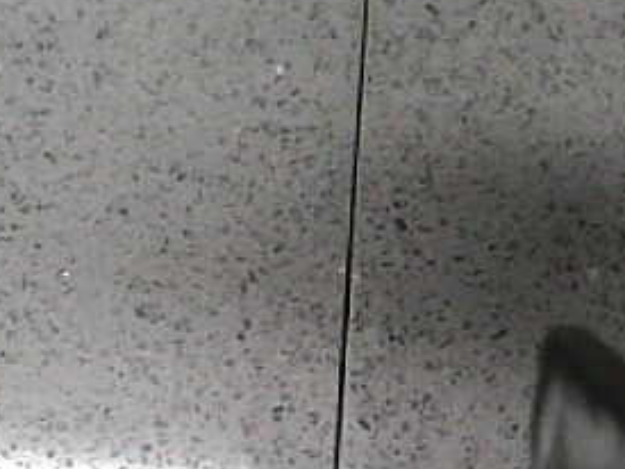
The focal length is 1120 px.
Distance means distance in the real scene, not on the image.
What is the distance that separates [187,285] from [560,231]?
0.105 meters

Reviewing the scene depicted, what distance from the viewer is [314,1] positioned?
1.048ft

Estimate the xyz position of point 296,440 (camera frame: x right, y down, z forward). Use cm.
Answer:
(-0.5, 5.5, 31.2)

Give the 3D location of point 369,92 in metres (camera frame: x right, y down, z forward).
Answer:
(0.016, -0.041, 0.318)

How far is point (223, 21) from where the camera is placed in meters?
0.318

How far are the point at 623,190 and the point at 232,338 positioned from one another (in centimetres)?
11.7

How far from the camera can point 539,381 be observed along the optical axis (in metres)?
0.115

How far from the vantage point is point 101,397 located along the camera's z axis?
311mm

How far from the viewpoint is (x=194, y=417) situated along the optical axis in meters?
0.311

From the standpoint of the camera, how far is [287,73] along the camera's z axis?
12.51 inches

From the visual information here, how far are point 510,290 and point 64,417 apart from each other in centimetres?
12.7

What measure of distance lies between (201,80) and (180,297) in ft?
0.201

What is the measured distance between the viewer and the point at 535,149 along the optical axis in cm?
31.9

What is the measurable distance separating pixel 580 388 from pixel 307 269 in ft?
0.699

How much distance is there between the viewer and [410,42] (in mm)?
320

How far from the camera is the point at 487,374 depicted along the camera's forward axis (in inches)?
12.40

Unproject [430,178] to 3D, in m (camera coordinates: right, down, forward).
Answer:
(0.033, -0.016, 0.318)
